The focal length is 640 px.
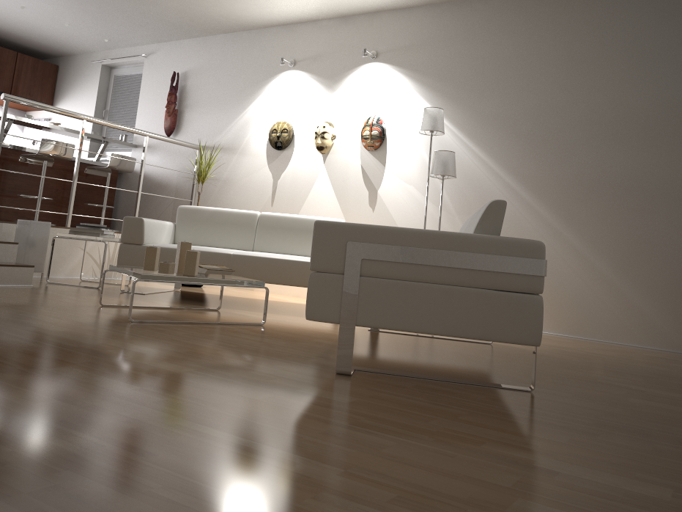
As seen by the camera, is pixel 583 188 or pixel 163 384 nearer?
pixel 163 384

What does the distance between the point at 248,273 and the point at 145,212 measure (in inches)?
129

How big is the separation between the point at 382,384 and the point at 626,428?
0.81 m

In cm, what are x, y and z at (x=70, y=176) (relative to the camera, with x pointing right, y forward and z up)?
(-307, 717, 89)

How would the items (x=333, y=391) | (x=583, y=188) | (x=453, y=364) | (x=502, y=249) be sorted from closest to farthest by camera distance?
1. (x=333, y=391)
2. (x=502, y=249)
3. (x=453, y=364)
4. (x=583, y=188)

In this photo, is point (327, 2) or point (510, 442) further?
point (327, 2)

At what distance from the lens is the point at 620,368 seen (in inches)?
138

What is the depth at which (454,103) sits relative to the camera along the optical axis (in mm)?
5521

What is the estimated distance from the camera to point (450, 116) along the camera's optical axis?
5538 millimetres

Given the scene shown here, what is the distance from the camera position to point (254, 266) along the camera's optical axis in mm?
4742

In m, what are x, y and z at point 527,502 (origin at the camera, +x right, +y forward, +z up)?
(0.37, 1.39, -0.49)

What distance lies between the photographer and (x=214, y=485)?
1290 millimetres

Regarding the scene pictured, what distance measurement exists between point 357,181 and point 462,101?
1.23 metres

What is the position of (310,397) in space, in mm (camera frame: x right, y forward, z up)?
(-96, 2113, -438)

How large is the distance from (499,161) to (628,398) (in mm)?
2960

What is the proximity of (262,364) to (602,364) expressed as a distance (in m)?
1.98

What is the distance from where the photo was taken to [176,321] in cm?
353

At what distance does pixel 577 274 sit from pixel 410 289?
114 inches

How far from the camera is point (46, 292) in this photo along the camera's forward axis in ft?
14.6

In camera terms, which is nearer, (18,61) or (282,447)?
(282,447)

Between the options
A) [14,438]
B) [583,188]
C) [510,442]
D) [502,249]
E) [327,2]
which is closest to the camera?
[14,438]

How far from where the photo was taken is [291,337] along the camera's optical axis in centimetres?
345

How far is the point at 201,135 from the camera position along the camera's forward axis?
7.12 m
